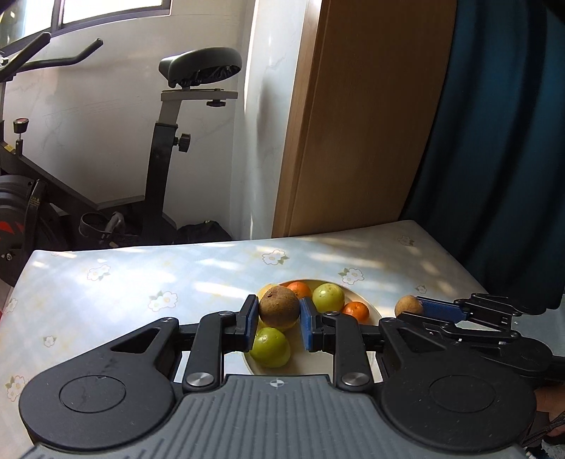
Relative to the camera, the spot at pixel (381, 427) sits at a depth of 4.2 centimeters.
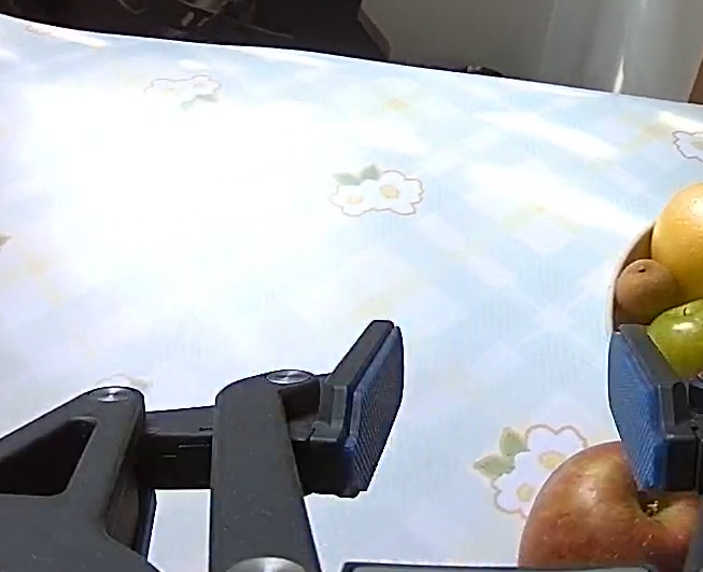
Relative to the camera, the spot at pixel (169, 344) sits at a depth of 33.0 centimeters.
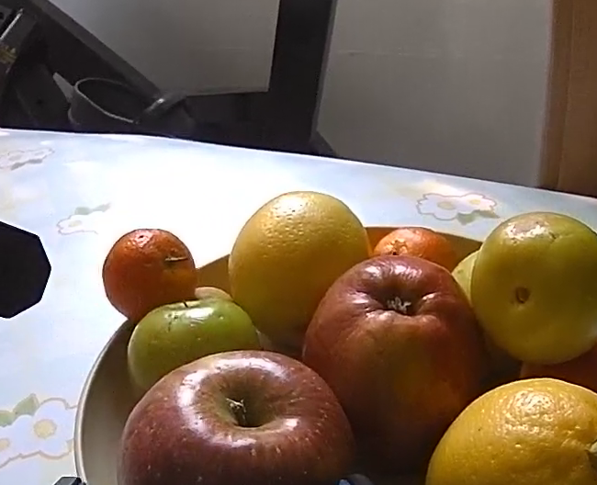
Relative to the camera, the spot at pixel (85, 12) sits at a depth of 117.1 centimeters.
